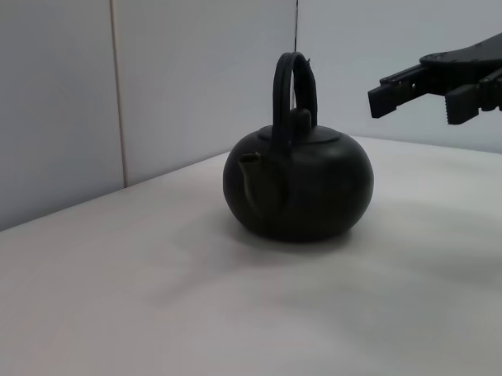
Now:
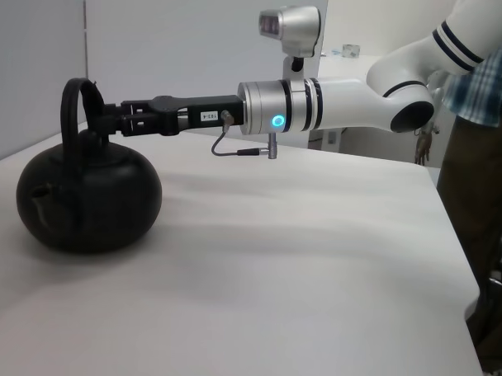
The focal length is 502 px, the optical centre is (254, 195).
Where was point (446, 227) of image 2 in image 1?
out of view
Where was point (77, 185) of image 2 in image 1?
[285, 161]
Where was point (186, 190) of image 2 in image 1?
[394, 193]
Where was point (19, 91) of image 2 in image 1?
[231, 91]
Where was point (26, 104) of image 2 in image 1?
[236, 105]
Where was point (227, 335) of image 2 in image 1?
[461, 351]
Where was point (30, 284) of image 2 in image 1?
[230, 263]
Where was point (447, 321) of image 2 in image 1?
out of view
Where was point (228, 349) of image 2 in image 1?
[463, 368]
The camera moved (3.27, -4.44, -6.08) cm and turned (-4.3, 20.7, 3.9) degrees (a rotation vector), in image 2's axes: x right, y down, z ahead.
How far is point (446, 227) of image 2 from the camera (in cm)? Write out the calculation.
Same point in image 1: out of view, so can't triangulate
Estimated depth ≈ 61.3 cm
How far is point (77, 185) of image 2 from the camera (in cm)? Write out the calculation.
Same point in image 1: (285, 161)
Lens distortion: small
With the camera's turn undone = (285, 161) rotated by (4.3, -20.7, -3.9) degrees = (95, 124)
Shift in y = 124 - 185 = -61 px
Pixels from centre = 124 - 195 = -71 px
Depth = (focal length × move down - pixels from centre × move ahead) / shift = (502 × (-4.44) - (-71) × (-6.08)) / (-61) = (-2228.88 - 431.68) / (-61) = -2660.56 / (-61) = 43.6 cm
